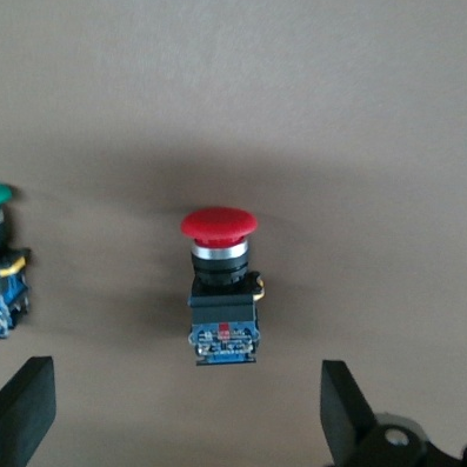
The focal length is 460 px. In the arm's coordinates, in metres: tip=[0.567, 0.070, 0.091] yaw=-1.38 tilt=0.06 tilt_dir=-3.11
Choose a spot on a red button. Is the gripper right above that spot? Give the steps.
Red button: pixel (219, 275)
Spot straight below the gripper: (200, 299)
Gap right in the image ≈ 0.010 m
Gap up in the image ≈ 0.013 m
Image right, in the arm's axes = (cos(yaw), sin(yaw)) = (cos(-1.38), sin(-1.38)) = (0.190, -0.982)
Image up, in the arm's axes = (-sin(yaw), cos(yaw)) = (0.982, 0.190)
Move = gap right · image right + gap up · image up = 0.010 · (0.190, -0.982) + 0.013 · (0.982, 0.190) = (0.015, -0.007) m
Target = tip + move = (0.567, 0.070) + (0.015, -0.007) = (0.582, 0.063) m
Length of the move = √(0.015² + (-0.007)²) = 0.017 m
Lined up (within 0.02 m)? 0.017 < 0.02, so yes
